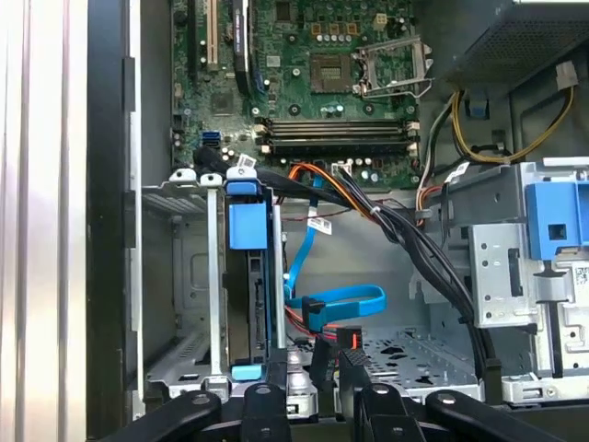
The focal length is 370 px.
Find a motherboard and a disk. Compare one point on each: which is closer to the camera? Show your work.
Motherboard: pixel (313, 83), depth ≈ 36.7 cm
Disk: pixel (250, 277), depth ≈ 21.7 cm
Comparison: 21.7 < 36.7
Closer to the camera: disk
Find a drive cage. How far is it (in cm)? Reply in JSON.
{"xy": [189, 277], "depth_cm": 36.0}
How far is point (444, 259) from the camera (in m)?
0.270
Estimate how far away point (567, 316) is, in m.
0.217
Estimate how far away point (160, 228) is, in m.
0.322
